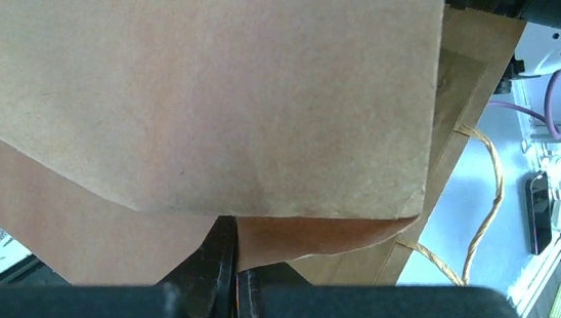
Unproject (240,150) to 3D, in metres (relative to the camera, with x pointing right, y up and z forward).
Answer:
(-0.010, 0.002, 0.106)

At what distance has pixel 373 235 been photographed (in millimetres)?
104

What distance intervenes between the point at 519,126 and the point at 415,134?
2.670ft

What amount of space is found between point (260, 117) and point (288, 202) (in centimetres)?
2.1

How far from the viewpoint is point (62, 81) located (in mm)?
121

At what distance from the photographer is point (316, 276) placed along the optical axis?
193 mm

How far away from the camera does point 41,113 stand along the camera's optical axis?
122 millimetres

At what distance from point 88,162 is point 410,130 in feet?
0.275

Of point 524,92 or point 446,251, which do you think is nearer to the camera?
point 446,251

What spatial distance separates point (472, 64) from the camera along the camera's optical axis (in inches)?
7.78

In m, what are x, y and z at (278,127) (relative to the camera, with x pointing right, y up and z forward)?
(-0.001, 0.007, 0.103)

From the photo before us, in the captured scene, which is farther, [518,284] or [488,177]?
[518,284]

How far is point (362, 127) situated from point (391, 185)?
14 mm

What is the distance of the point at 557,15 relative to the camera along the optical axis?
174mm

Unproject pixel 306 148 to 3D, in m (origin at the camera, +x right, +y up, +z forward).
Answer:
(0.006, 0.002, 0.101)

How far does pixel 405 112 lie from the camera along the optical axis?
9.7 centimetres

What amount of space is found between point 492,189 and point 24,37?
769 millimetres

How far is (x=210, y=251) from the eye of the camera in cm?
10.3

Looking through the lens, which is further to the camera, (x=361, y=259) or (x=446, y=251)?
(x=446, y=251)

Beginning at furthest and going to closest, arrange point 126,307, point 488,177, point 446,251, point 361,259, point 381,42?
point 488,177 → point 446,251 → point 361,259 → point 381,42 → point 126,307

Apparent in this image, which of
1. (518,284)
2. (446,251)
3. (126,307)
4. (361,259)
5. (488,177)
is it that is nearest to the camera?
(126,307)

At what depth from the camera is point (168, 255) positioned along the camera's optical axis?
13.7 cm

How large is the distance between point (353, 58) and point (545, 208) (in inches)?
36.24
